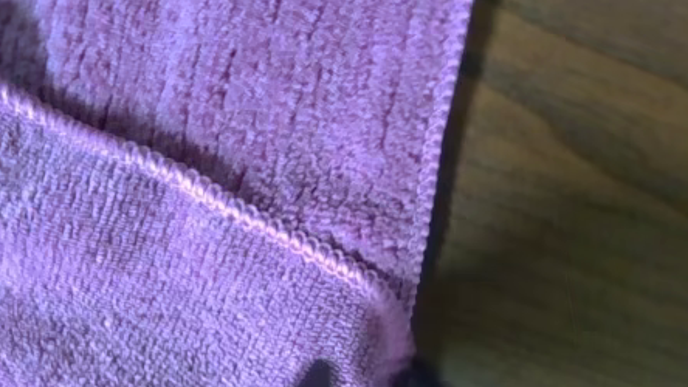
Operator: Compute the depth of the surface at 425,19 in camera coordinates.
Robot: 10.2cm.
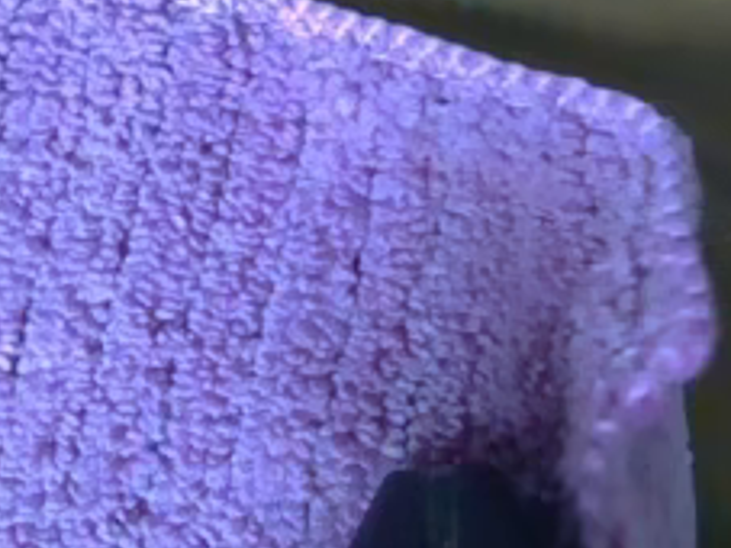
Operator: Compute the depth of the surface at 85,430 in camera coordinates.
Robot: 10.3cm.
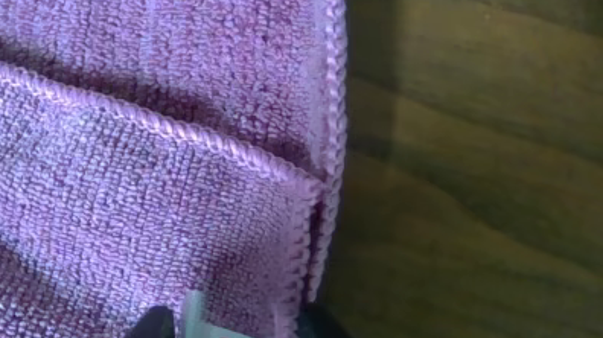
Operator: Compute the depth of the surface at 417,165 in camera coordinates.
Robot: 11.2cm.
